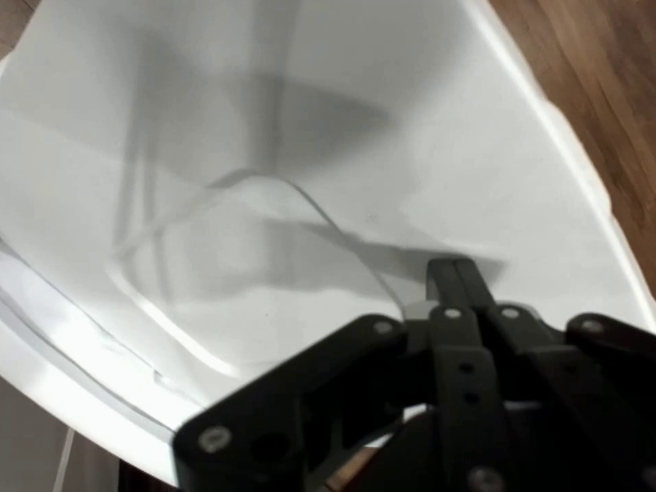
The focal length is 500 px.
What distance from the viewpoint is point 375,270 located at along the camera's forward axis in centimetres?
18.4

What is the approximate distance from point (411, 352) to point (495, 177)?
6.1 cm

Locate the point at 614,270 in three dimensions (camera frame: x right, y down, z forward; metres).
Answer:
(0.090, 0.008, 0.151)

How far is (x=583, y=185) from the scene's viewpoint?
0.456 ft

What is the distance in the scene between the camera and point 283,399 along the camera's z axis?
9.6 cm

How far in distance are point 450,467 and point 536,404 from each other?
3.5cm

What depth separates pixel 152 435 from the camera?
0.338m

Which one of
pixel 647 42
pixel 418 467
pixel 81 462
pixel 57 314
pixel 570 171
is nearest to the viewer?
pixel 418 467

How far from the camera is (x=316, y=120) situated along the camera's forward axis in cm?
15.5

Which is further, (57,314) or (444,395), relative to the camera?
(57,314)

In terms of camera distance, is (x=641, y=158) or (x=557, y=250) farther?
(x=641, y=158)

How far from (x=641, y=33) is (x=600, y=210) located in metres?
1.490

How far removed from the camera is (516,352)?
10.7 cm

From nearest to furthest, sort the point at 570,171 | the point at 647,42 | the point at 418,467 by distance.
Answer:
the point at 418,467 < the point at 570,171 < the point at 647,42

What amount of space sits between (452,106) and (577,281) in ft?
0.233

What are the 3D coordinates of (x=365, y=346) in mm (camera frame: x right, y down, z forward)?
(8, 23, 112)

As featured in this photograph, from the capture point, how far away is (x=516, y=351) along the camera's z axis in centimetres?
10.7

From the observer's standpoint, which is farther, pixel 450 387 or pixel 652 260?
pixel 652 260

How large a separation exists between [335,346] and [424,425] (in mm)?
30

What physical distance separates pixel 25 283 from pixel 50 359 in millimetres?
49

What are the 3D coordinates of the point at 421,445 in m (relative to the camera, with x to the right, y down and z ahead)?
(0.016, 0.034, 0.085)

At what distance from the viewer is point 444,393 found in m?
0.089

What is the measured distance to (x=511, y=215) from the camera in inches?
5.98
